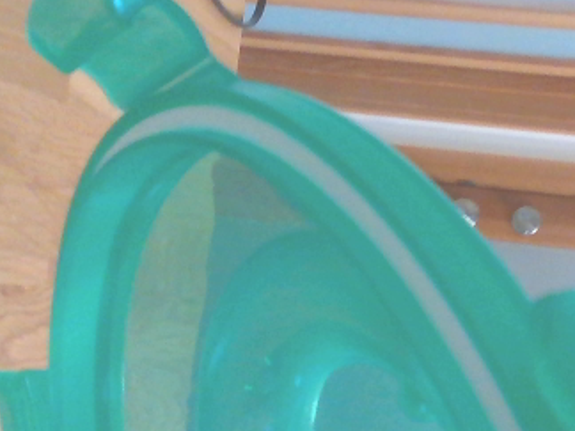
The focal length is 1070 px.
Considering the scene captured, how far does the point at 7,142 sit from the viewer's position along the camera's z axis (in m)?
0.58

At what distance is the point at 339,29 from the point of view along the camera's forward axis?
84.79 inches

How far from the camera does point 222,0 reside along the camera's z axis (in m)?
0.81

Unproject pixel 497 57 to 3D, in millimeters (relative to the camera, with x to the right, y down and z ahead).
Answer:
(416, -314, 2119)

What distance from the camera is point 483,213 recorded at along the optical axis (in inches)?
91.50

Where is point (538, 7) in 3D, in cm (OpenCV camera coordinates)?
(27.7, -23.0, 118.1)

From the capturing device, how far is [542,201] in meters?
2.32

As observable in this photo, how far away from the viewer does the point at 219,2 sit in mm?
801

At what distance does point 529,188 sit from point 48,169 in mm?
1825

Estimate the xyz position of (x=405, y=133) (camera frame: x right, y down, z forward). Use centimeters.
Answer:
(25.6, -17.8, 232.9)

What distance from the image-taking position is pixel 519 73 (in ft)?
7.06

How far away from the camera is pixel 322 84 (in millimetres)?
2299

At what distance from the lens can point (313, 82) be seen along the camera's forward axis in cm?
231.3

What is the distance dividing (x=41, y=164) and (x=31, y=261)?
5.4 cm
